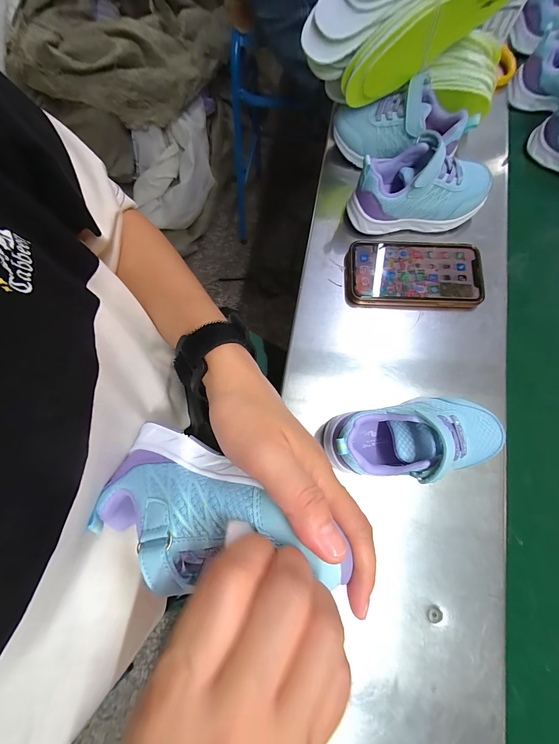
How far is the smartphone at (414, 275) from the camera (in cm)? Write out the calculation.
Edges: (344, 274), (482, 276)
True size parallel to the image plane ≈ 16.3 cm
Apparent size = √((482 − 344)² + (276 − 274)²) = 138 px
Focal length ≈ 290 px
Depth = focal length × true size / apparent size = 290 × 16.3 / 138 = 34.3 cm
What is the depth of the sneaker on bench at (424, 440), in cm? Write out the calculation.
Edges: (329, 461), (500, 423)
True size parallel to the image plane ≈ 16.0 cm
Apparent size = √((500 − 329)² + (461 − 423)²) = 175 px
Depth = focal length × true size / apparent size = 290 × 16.0 / 175 = 26.5 cm
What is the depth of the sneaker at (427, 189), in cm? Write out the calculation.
Edges: (355, 187), (491, 186)
True size parallel to the image plane ≈ 15.3 cm
Apparent size = √((491 − 355)² + (187 − 186)²) = 136 px
Depth = focal length × true size / apparent size = 290 × 15.3 / 136 = 32.6 cm
